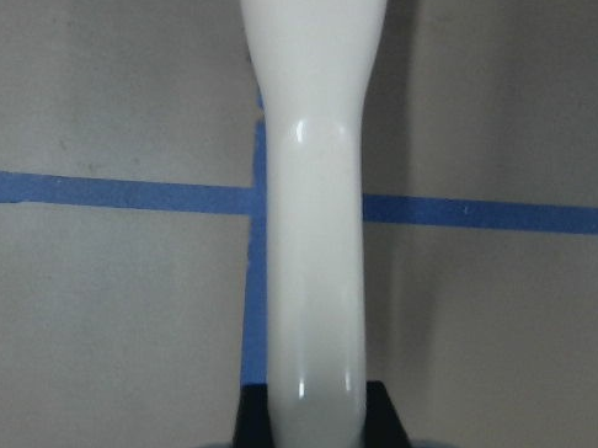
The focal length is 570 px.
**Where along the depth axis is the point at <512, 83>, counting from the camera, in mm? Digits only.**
197

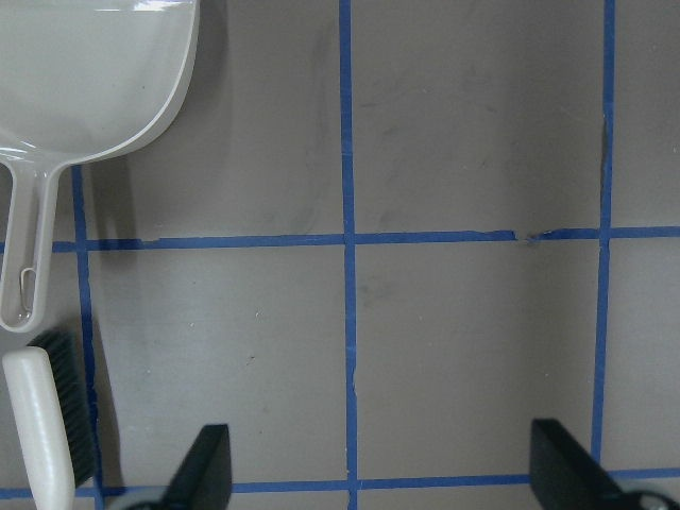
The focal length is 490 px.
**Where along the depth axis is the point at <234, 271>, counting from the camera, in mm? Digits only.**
454

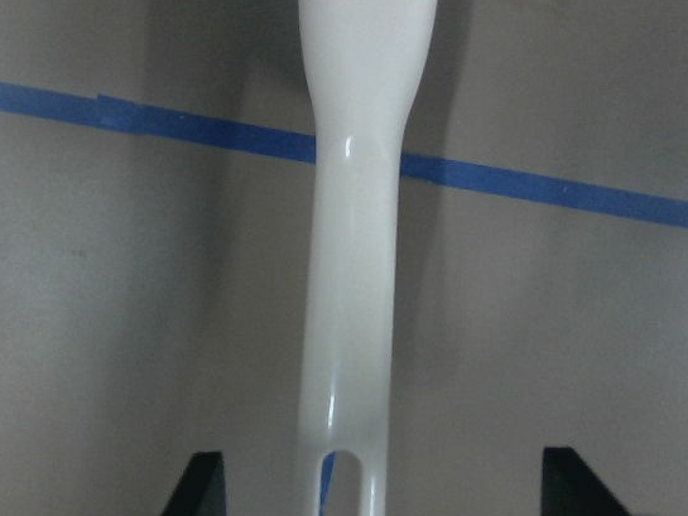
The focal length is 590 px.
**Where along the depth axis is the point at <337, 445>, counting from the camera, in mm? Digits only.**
154

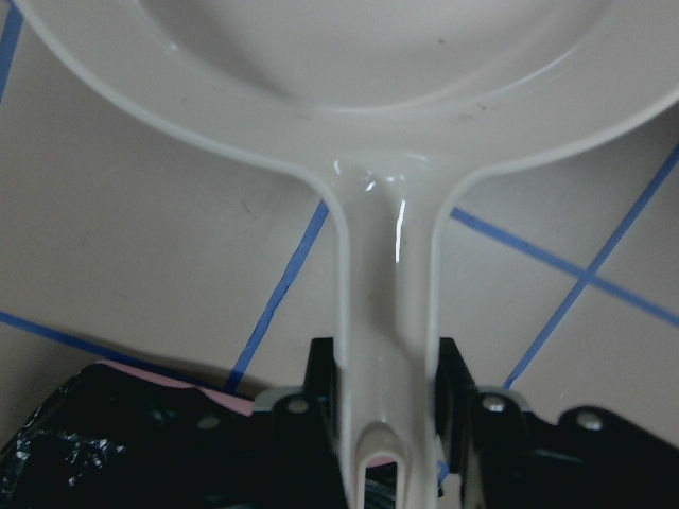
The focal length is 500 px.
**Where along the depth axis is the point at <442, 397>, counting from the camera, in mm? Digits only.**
129

